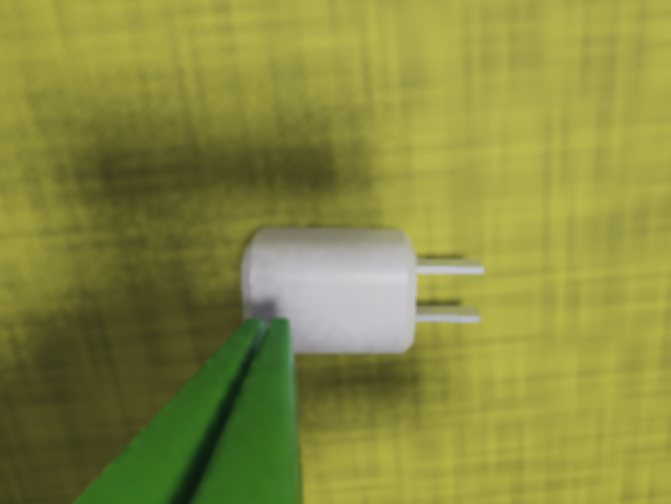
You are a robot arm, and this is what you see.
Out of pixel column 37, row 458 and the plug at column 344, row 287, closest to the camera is the plug at column 344, row 287.
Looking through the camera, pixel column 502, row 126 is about 14 centimetres away.
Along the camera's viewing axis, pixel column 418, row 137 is 14 centimetres out.
